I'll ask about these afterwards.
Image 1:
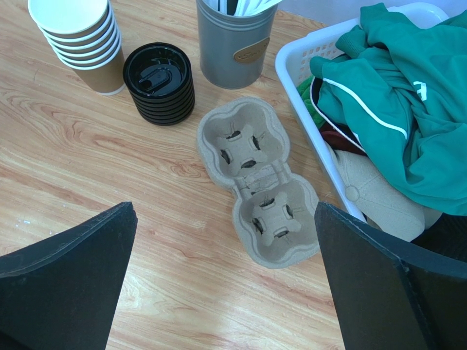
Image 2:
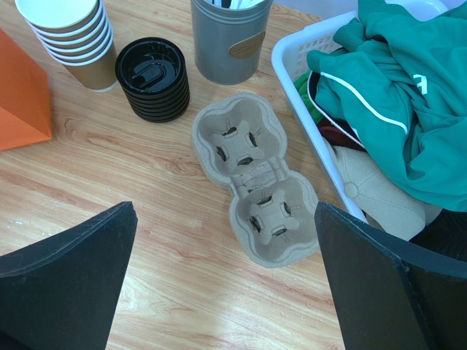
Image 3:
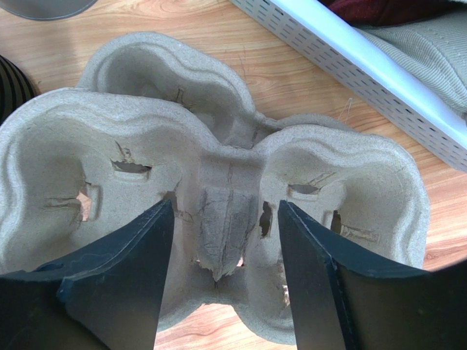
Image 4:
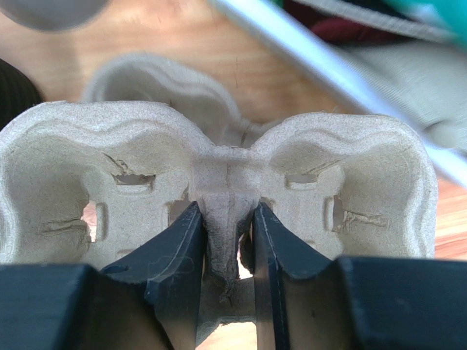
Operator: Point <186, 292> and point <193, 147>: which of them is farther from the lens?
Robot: Point <193, 147>
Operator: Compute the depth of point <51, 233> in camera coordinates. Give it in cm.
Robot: About 15.3 cm
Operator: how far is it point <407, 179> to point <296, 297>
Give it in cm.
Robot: About 12.5 cm
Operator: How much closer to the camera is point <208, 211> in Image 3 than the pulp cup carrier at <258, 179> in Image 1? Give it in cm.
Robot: 23.9 cm
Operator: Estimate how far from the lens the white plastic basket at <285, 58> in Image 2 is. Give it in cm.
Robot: About 41.1 cm
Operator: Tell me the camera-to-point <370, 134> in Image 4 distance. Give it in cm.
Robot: About 14.2 cm
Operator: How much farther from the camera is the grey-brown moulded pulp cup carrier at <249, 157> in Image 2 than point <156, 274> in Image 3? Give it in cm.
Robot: 30.0 cm
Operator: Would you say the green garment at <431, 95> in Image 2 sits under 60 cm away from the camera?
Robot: Yep
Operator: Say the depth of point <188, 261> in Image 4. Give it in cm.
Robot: About 9.0 cm
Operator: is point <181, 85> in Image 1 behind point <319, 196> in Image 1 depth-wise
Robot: Nope
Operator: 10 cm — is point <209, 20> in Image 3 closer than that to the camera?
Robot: Nope
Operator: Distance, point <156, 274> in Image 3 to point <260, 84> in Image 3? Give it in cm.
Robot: About 18.4 cm
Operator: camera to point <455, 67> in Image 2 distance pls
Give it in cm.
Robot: About 30.3 cm
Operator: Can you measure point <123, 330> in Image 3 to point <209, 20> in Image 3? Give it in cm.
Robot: About 23.5 cm
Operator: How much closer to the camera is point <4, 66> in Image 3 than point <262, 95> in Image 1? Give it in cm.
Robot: 32.7 cm
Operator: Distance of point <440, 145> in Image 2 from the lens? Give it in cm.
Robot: About 28.2 cm
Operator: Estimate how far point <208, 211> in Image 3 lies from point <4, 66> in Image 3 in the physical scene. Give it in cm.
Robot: About 16.0 cm
